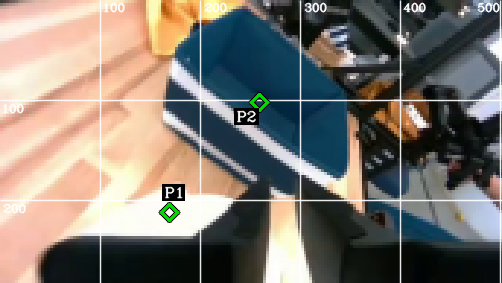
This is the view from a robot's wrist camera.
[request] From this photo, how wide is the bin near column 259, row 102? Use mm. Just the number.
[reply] 265
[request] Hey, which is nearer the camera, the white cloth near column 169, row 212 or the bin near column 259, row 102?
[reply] white cloth
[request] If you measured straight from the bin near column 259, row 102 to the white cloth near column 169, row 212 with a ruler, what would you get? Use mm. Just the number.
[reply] 326
